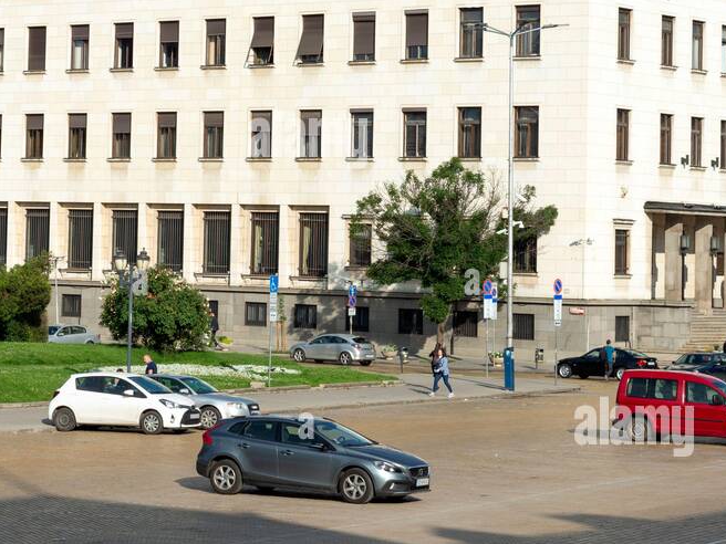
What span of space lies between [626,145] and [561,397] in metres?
21.9

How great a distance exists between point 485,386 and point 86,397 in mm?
23818

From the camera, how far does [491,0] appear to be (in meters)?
79.3

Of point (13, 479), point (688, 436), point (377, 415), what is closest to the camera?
point (13, 479)

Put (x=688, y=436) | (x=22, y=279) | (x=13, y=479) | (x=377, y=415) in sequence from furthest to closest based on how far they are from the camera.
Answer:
(x=22, y=279)
(x=377, y=415)
(x=688, y=436)
(x=13, y=479)

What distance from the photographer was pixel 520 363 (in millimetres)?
78361

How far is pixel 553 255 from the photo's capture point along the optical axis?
257 ft

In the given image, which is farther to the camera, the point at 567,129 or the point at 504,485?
the point at 567,129

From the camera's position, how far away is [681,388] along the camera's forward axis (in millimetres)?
43314

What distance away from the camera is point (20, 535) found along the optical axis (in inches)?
982

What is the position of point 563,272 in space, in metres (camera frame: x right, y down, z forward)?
(8.54, 0.01, 78.37)

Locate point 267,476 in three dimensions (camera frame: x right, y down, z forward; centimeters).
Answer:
(-159, 338, 3049)

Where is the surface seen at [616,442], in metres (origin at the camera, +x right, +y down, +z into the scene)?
(5.86, 3.94, 42.73)

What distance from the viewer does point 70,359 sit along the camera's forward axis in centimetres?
6083

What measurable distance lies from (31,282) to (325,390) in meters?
18.0

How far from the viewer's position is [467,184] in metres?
74.6

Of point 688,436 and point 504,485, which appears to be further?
point 688,436

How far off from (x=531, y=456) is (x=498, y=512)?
10197 millimetres

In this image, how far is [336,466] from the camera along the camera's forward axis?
3003cm

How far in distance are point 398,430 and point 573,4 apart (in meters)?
36.7

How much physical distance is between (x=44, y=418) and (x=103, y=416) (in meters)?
3.12

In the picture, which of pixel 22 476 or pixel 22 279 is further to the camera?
pixel 22 279

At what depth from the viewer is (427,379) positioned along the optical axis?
67.8m
